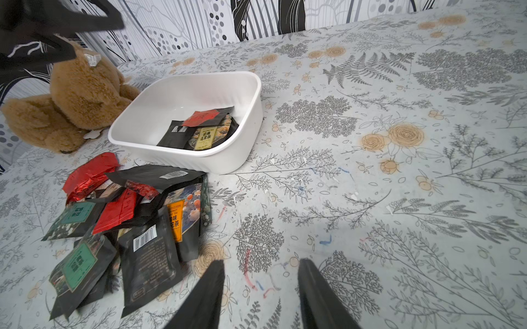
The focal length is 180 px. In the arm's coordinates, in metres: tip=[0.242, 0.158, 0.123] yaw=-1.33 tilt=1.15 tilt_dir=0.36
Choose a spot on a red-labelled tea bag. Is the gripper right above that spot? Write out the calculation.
Red-labelled tea bag: at (118, 211)
Where the gripper would land: (289, 294)
Offset right in the image ≈ -0.210 m
Offset up in the image ≈ 0.083 m
Image right, in the arm's axes = (cos(yaw), sin(yaw)) = (cos(-1.33), sin(-1.33)) = (0.238, -0.971)
Image up, in the arm's axes = (-sin(yaw), cos(yaw)) = (0.971, 0.238)
Move = offset right × image right + offset up × image up = -0.210 × (0.238, -0.971) + 0.083 × (0.971, 0.238) = (0.031, 0.224) m
New position = tip + move = (0.242, 0.158) + (0.031, 0.224) = (0.273, 0.382) m
Length of the move = √(0.031² + 0.224²) = 0.226 m
Lined up (within 0.02 m)? 0.226 ≥ 0.02, so no
